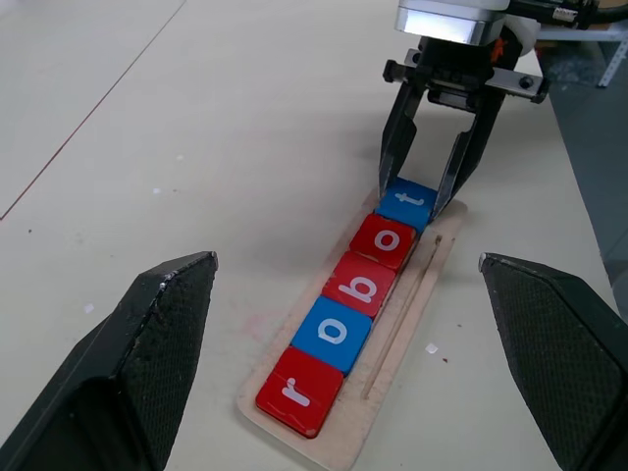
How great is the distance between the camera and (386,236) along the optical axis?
0.705 feet

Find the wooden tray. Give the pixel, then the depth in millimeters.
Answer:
(407, 325), 189 millimeters

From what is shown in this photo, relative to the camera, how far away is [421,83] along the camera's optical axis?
0.727 feet

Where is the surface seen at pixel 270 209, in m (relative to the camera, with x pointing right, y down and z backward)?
(-0.027, -0.018, -0.239)

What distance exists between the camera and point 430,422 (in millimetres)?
162

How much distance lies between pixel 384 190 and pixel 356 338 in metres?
0.093

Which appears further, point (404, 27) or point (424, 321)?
point (424, 321)

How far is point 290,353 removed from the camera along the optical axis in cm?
18.0

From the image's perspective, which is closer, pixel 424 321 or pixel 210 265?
pixel 210 265

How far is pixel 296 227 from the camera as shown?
230mm

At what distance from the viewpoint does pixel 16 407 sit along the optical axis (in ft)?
0.553

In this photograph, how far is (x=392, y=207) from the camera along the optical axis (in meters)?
0.225

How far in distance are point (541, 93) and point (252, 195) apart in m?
0.169

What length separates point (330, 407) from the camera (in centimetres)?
16.5

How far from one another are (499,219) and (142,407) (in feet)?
0.719

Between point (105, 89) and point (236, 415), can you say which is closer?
point (236, 415)

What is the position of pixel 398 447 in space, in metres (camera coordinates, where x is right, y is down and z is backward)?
(0.035, 0.086, -0.157)

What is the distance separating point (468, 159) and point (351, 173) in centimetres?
7.4
